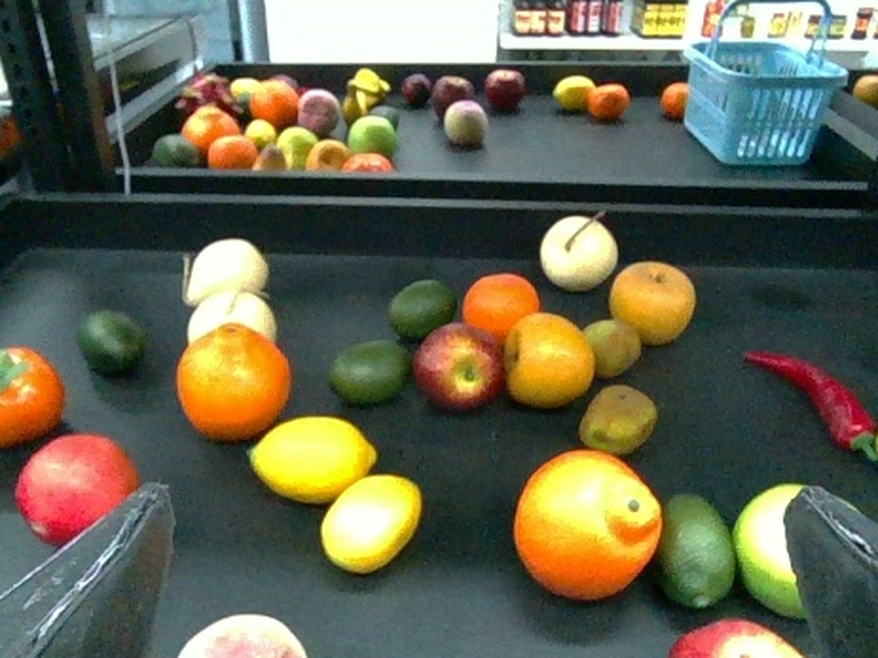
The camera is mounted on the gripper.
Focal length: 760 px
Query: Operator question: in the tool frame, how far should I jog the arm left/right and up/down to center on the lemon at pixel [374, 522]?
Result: Left 0.036 meters / down 0.307 meters
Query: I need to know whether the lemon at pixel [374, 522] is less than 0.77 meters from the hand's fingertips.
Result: Yes
